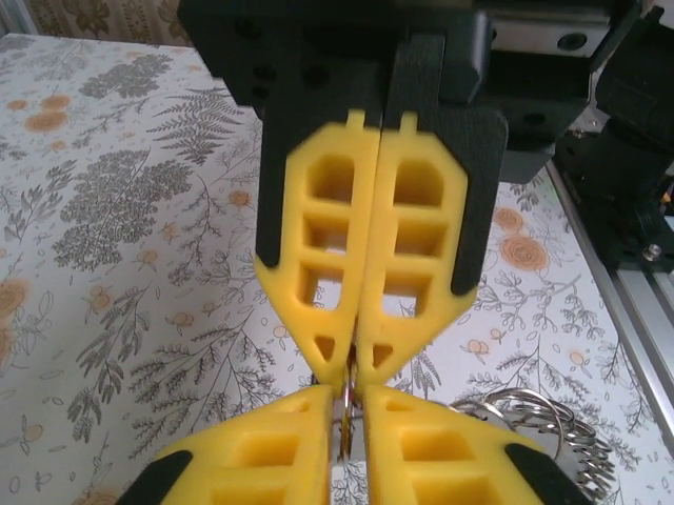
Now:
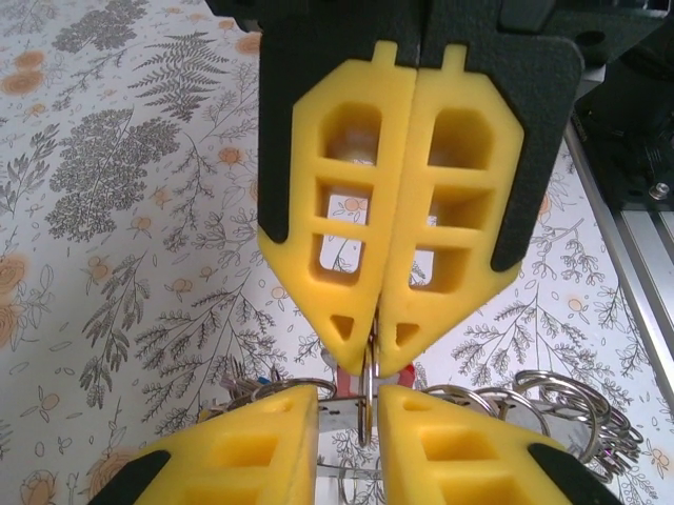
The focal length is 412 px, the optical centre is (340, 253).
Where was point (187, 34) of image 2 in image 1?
[207, 88]
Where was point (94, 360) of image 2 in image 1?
[85, 391]
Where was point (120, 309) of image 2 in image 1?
[118, 340]
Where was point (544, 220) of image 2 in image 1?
[543, 274]
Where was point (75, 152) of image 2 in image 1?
[89, 186]
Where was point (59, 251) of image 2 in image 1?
[62, 279]
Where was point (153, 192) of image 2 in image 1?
[162, 227]
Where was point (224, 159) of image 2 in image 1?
[234, 201]
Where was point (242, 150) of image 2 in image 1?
[252, 194]
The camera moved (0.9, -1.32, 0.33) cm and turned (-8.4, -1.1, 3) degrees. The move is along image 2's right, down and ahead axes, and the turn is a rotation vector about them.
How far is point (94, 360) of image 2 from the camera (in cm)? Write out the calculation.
Match in image 1: (85, 391)
Lens distortion: small
Corrected for the turn = (85, 391) rotated by (8.4, 1.1, -3) degrees = (111, 338)
Parallax in y = 338 - 360 = -22 px
Pixels from centre = 338 - 253 = 85 px
Depth = (focal length * move down - pixels from centre * move ahead) / parallax = (412 * (-1.32) - 85 * 0.33) / (-22) = (-543.84 - 28.05) / (-22) = -571.89 / (-22) = 26.0 cm
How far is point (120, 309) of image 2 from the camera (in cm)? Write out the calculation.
Match in image 1: (118, 340)
Lens distortion: small
Corrected for the turn = (118, 340) rotated by (8.4, 1.1, -3) degrees = (136, 289)
Parallax in y = 289 - 309 = -20 px
Pixels from centre = 289 - 253 = 36 px
Depth = (focal length * move down - pixels from centre * move ahead) / parallax = (412 * (-1.32) - 36 * 0.33) / (-20) = (-543.84 - 11.88) / (-20) = -555.72 / (-20) = 27.8 cm
